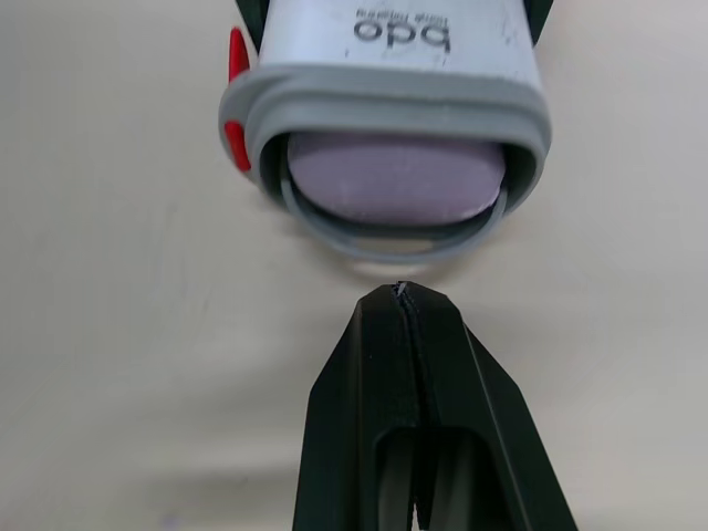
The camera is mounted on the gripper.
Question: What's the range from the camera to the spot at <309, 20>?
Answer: about 3.8 in

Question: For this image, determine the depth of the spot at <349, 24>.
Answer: about 3.8 in

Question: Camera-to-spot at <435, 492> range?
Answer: about 2.5 in

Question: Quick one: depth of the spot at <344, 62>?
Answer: about 3.6 in

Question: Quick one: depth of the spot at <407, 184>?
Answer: about 3.9 in

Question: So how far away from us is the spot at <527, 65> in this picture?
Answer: about 3.6 in

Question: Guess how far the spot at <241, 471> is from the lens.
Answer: about 4.0 in

